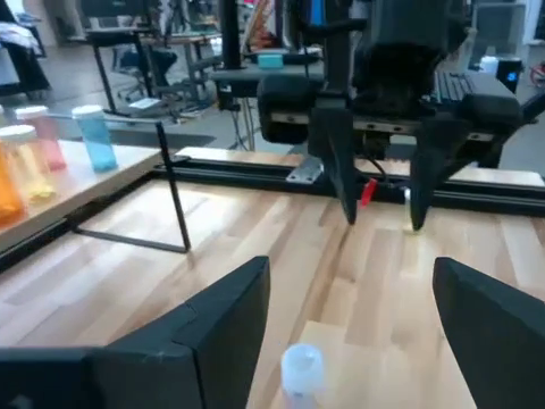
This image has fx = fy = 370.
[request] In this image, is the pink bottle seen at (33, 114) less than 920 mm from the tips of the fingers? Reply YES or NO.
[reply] YES.
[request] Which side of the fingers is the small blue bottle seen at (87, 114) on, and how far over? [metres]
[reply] Looks like 0.233 m left.
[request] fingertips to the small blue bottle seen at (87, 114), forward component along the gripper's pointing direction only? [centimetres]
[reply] The small blue bottle seen at (87, 114): 26.0 cm.
